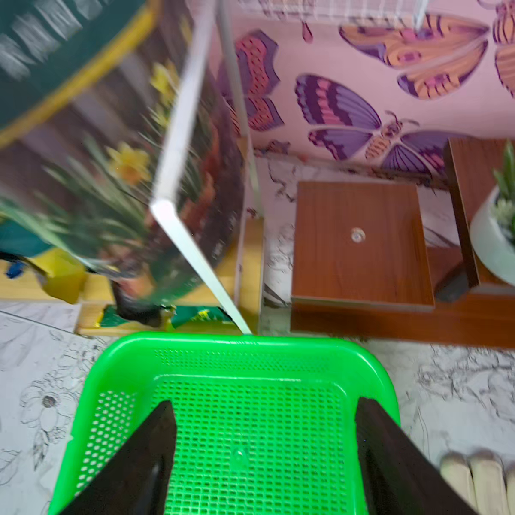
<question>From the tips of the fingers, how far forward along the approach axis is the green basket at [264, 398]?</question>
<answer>228 millimetres</answer>
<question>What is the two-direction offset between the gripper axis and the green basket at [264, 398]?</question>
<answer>left: 6 millimetres, down: 278 millimetres</answer>
